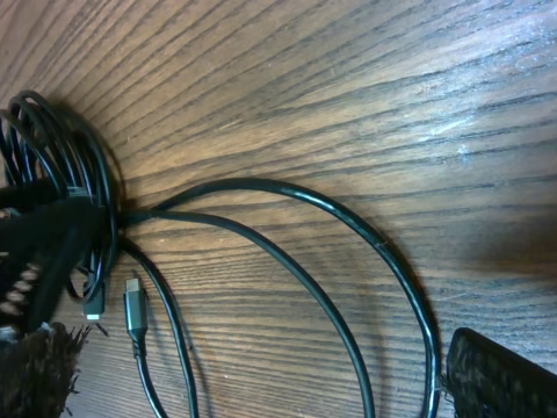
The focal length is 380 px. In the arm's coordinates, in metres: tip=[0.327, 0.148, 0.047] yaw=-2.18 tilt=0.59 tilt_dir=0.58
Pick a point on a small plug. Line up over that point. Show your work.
Small plug: pixel (135, 296)
Where the gripper would land: (347, 272)
Error right in the image ≈ -0.121 m
Error up in the image ≈ -0.041 m
Image right, in the arm's axes = (cos(yaw), sin(yaw)) = (cos(-2.18), sin(-2.18)) = (-0.572, -0.820)
Image up, in the arm's axes = (-sin(yaw), cos(yaw)) = (0.820, -0.572)
Move = error right × image right + error up × image up = -0.121 × (-0.572, -0.820) + (-0.041) × (0.820, -0.572) = (0.036, 0.123) m
New position = tip + move = (0.327, 0.148) + (0.036, 0.123) = (0.363, 0.271) m
Distance to move = √(0.036² + 0.123²) = 0.128 m
Lined up before the move (within 0.02 m)? 0.128 ≥ 0.02, so no
